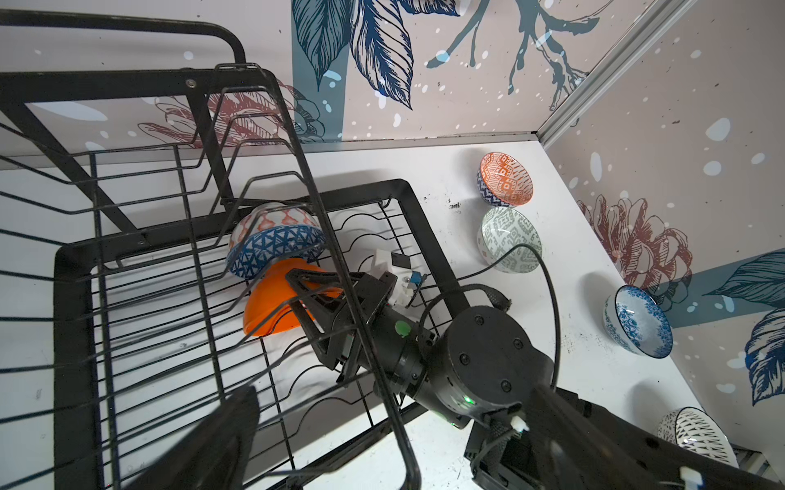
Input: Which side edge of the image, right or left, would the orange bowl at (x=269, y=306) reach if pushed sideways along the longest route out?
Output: right
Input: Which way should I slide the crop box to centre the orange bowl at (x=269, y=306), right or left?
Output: left
